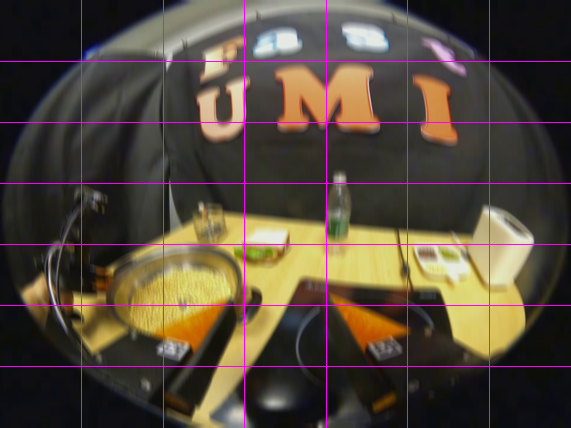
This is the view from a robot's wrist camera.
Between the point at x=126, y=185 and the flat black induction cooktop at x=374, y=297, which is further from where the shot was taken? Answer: point at x=126, y=185
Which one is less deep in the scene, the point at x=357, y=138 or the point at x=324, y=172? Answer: point at x=357, y=138
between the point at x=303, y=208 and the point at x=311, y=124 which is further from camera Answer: point at x=303, y=208
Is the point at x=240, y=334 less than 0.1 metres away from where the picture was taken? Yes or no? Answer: No
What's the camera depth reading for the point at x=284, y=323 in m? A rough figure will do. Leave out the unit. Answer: 0.24
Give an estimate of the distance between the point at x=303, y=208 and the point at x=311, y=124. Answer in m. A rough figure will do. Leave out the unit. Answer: 0.38
